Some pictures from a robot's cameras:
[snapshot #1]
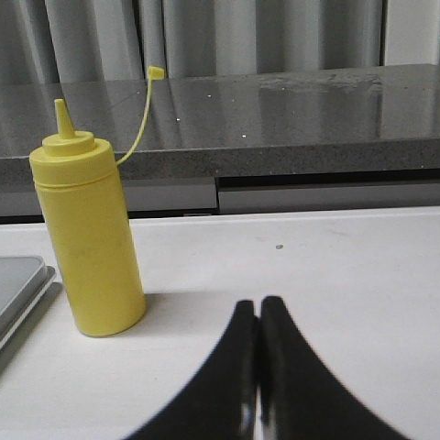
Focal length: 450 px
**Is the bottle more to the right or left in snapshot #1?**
left

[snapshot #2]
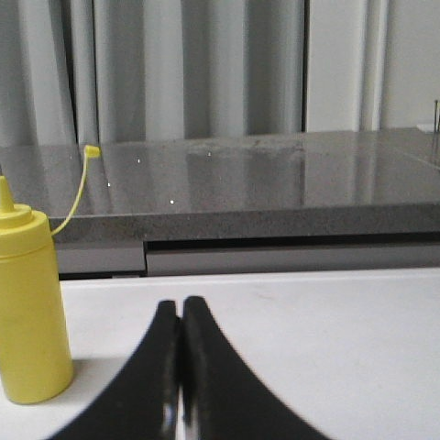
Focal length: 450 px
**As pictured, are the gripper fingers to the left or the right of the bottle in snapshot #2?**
right

